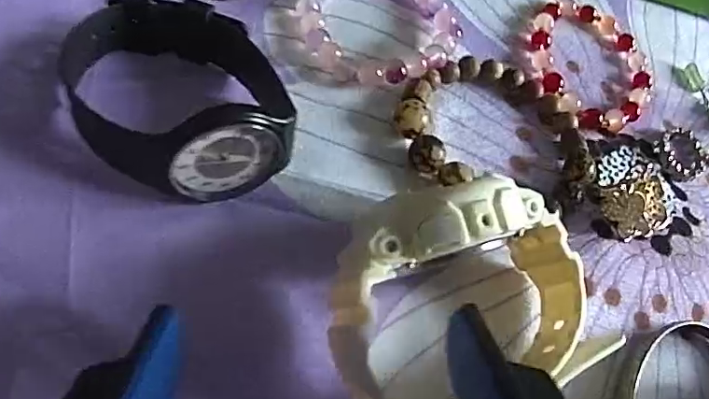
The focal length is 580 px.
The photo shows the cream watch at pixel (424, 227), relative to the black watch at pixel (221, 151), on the right.
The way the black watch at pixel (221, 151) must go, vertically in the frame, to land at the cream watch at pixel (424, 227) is down.
